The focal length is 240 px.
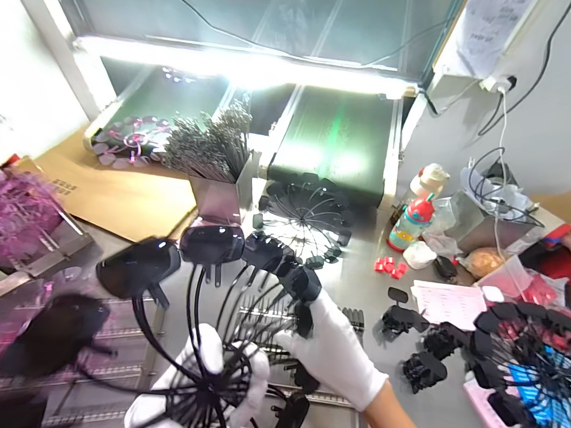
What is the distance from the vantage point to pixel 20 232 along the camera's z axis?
26.92 inches

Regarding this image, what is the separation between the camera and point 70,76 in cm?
100.1

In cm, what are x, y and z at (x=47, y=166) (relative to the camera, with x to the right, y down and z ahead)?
(-85.9, -17.0, 88.2)

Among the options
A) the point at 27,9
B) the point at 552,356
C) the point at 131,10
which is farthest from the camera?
the point at 131,10

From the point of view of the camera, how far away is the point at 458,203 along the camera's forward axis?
0.805m

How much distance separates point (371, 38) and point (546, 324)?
1.582 meters

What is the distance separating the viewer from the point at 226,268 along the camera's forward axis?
14.10 inches

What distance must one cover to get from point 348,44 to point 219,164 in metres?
1.353

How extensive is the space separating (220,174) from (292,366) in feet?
1.592

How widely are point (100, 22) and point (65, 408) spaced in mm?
1257

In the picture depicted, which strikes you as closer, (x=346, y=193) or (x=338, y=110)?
(x=346, y=193)

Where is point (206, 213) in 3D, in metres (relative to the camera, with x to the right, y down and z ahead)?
(-0.286, -0.002, 0.890)

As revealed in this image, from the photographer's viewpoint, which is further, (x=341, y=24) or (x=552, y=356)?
(x=341, y=24)

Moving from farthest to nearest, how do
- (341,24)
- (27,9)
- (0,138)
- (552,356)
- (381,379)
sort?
(341,24), (27,9), (0,138), (552,356), (381,379)

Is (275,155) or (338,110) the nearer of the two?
(275,155)

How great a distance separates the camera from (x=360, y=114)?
3.375ft

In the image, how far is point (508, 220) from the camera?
2.368 ft

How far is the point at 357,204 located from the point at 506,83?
0.517 m

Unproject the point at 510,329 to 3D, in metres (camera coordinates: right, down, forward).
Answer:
(0.597, 0.308, 0.651)

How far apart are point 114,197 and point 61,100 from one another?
449 millimetres

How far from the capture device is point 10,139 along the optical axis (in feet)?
2.455

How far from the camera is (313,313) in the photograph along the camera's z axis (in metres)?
0.334

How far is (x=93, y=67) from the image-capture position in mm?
995
